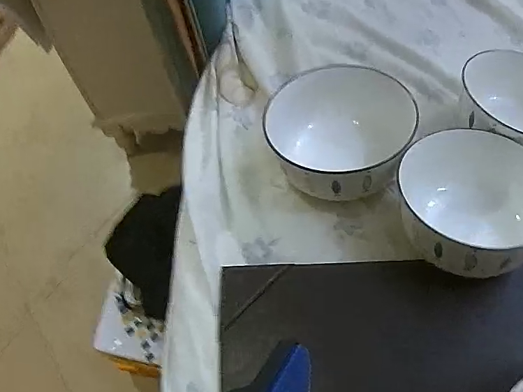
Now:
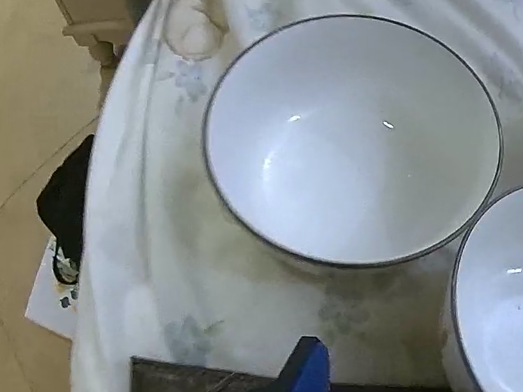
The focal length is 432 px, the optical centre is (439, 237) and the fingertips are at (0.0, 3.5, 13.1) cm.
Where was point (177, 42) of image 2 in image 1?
[229, 96]
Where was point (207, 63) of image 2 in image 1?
[249, 108]
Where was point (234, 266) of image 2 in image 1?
[283, 208]
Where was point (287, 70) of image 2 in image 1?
[300, 101]
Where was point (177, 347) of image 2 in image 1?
[250, 257]
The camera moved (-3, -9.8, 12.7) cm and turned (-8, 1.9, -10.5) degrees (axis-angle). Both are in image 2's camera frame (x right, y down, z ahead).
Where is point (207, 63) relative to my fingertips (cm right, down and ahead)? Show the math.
Same point in image 1: (249, 108)
Lens distortion: large, but it has little effect on this depth
Corrected for the turn = (249, 108) rotated by (8, -1.9, 10.5) degrees = (254, -1)
Shift in y = -1 - 63 = -64 px
Pixels from centre = -1 - 237 = -238 px
Depth = (focal length × move down - pixels from centre × move ahead) / shift = (432 × (-9.8) - (-238) × 12.7) / (-64) = (-4233.6 - (-3022.6)) / (-64) = -1211 / (-64) = 18.9 cm
Right of the camera ≈ -12.2 cm
Down from the camera ≈ -9.2 cm
From the fingertips = (right, down, depth) - fingertips = (-12.2, -9.2, 18.9) - (0.0, 3.5, 13.1) = (-12.2, -12.7, 5.8) cm
Is that point where the fingertips would close? no
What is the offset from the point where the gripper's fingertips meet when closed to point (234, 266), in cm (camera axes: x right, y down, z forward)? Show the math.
Same point in image 1: (283, 208)
Lens distortion: large, but it has little effect on this depth
Corrected for the turn = (283, 208) rotated by (8, -1.9, 10.5) degrees = (277, 115)
Shift in y = 115 - 266 = -151 px
Pixels from centre = 115 - 237 = -122 px
Depth = (focal length × move down - pixels from centre × move ahead) / shift = (432 × (-9.8) - (-122) × 12.7) / (-151) = (-4233.6 - (-1549.4)) / (-151) = -2684.2 / (-151) = 17.8 cm
Right of the camera ≈ -9.3 cm
Down from the camera ≈ 1.3 cm
From the fingertips = (right, down, depth) - fingertips = (-9.3, 1.3, 17.8) - (0.0, 3.5, 13.1) = (-9.3, -2.2, 4.7) cm
Is that point where the fingertips would close? no
